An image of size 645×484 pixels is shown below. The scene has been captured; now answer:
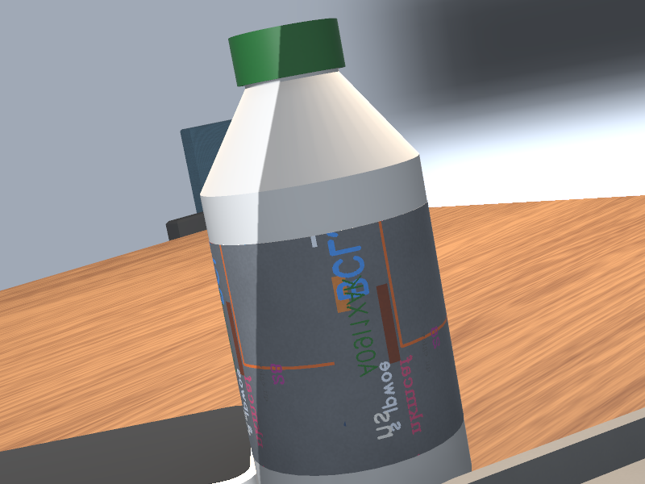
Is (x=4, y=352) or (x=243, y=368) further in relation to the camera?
(x=4, y=352)

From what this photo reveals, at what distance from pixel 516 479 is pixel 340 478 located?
0.147ft

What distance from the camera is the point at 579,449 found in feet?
0.838

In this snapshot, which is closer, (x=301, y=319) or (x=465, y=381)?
(x=301, y=319)

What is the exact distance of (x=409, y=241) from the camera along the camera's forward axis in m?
0.261

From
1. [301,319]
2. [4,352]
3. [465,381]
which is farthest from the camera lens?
[4,352]

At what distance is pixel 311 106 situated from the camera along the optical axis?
0.846 feet

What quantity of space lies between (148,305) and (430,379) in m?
0.386

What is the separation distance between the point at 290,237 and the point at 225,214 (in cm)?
2.0

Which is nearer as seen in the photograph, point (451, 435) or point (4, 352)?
point (451, 435)

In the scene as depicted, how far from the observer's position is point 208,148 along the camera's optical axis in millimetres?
3155

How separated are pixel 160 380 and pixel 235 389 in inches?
1.99

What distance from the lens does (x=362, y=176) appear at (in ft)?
0.823

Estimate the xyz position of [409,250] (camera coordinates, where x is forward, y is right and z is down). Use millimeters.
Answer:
(260, 23, 2)

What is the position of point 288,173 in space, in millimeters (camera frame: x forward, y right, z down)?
(250, -9, -17)

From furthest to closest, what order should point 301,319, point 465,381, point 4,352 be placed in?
point 4,352, point 465,381, point 301,319

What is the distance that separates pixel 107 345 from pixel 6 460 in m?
0.190

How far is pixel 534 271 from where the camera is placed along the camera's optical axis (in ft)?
1.711

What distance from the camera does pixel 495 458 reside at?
290 millimetres

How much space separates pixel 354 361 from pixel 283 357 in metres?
0.018

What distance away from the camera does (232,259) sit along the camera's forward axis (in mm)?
262

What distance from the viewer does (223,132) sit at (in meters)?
3.199

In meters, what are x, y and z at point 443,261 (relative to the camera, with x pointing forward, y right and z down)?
(0.591, 0.071, 0.012)
